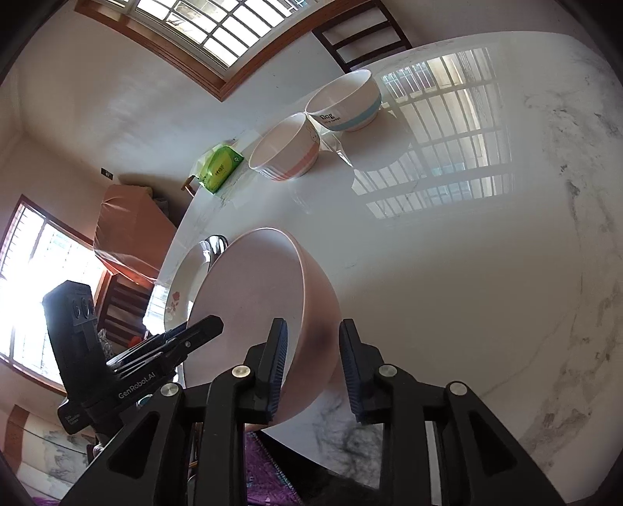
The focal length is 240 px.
[request] In this image, is the green tissue pack @ x=222, y=167 over 9 inches away from the camera?
Options: No | Yes
[reply] Yes
[request] Could you estimate how far the large pink bowl @ x=252, y=296 is from the camera?
Options: 16 inches | 4 inches | 8 inches | 2 inches
[reply] 8 inches
[request] Guess how far the white flowered plate @ x=179, y=288 is from the lens.
Options: 16 inches | 34 inches
[reply] 16 inches
[request] How far from the camera would you say the spot at pixel x=256, y=366 is?
Options: 11 inches | 6 inches | 3 inches
[reply] 3 inches
[request] Identify the one closer to the camera: the spot at pixel x=261, y=149 or the spot at pixel x=235, y=183.
Options: the spot at pixel x=235, y=183 | the spot at pixel x=261, y=149
[reply] the spot at pixel x=261, y=149
